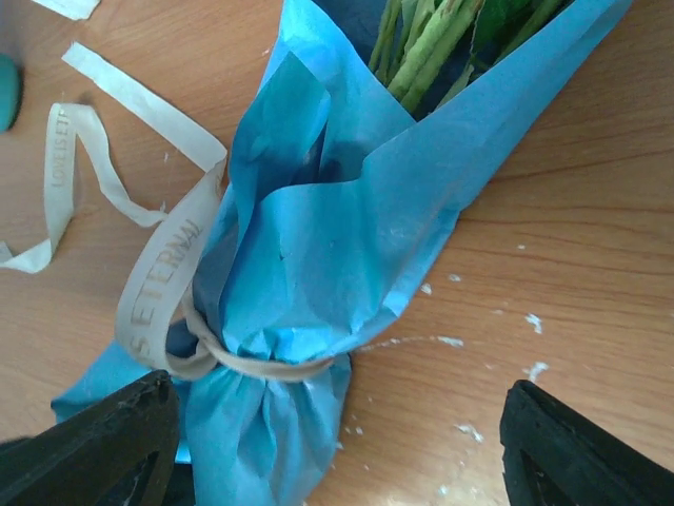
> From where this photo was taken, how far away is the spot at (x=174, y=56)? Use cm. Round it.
31cm
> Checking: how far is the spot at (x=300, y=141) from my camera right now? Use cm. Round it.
15cm
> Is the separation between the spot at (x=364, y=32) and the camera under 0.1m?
No
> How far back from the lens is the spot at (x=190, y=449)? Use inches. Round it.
6in
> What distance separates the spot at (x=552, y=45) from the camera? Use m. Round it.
0.10m
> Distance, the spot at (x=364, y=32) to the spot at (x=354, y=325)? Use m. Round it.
0.15m
